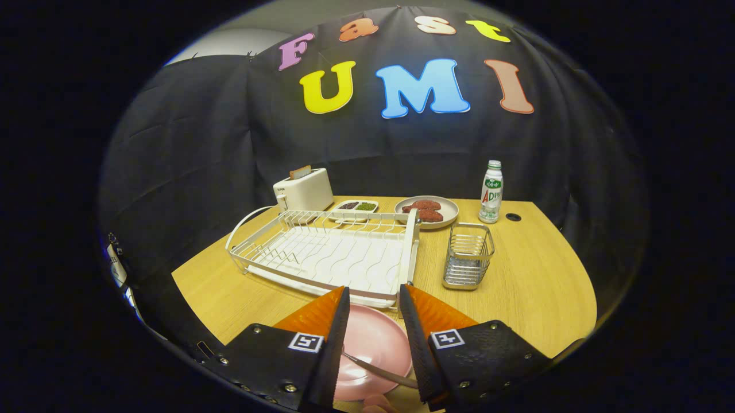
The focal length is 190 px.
Find the distance between the point at (347, 148) and the camera.
A) 514mm
B) 767mm

B)

Which object, the point at (263, 141) or the point at (248, 241), has more distance to the camera?
A) the point at (248, 241)
B) the point at (263, 141)

B)

Quick one: depth of the point at (368, 153)?
A) 747mm
B) 1154mm

A)

Depth of the point at (281, 311) from the viewer?
A) 260mm
B) 565mm

A)

Of the two, the point at (291, 152) and the point at (342, 127), which one is farther back?
A) the point at (342, 127)
B) the point at (291, 152)

B)

Straight-line distance, the point at (342, 127) to the point at (347, 148)?
A) 114mm
B) 65mm

A)

